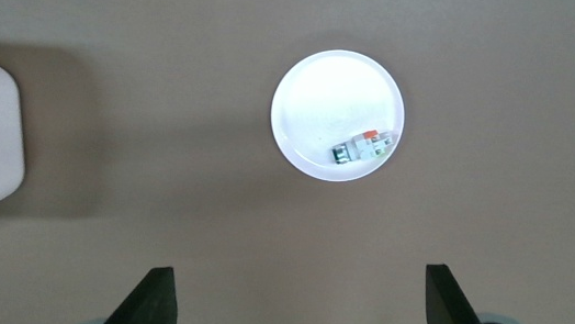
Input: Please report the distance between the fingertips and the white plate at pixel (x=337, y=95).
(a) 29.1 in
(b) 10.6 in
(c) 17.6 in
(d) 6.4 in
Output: c
